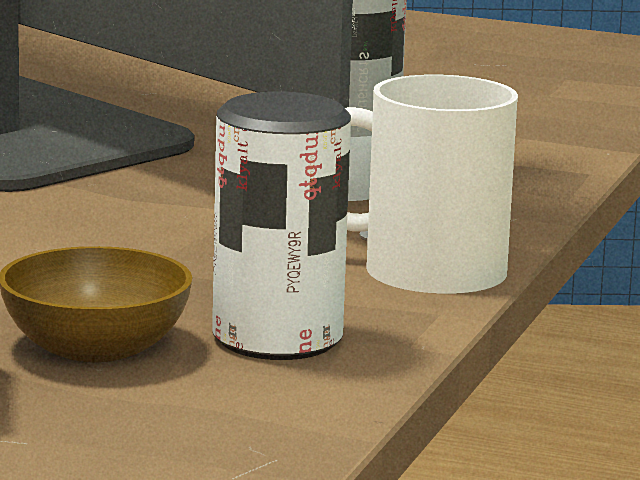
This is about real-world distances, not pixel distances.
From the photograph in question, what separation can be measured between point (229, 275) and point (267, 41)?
0.220 m

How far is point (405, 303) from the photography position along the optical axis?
4.182 ft

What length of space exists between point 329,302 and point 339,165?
7.0 centimetres

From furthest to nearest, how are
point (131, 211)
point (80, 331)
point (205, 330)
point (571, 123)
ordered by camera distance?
1. point (571, 123)
2. point (131, 211)
3. point (205, 330)
4. point (80, 331)

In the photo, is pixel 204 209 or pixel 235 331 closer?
pixel 235 331

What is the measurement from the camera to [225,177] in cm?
117.1

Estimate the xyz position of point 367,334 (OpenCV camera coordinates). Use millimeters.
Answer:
(24, 48, 1228)

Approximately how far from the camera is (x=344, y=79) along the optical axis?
52.23 inches

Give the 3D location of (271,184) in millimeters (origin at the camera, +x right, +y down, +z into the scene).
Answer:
(-23, -27, 1157)

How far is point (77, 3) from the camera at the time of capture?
4.828 feet

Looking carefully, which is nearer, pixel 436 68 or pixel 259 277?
pixel 259 277

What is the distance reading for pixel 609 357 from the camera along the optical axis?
146.86 inches

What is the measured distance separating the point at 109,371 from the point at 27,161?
0.332m

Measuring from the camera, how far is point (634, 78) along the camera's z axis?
5.773 ft

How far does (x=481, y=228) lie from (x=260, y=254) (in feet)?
0.543

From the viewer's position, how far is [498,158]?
1.281 meters

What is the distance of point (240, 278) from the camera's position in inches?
46.36
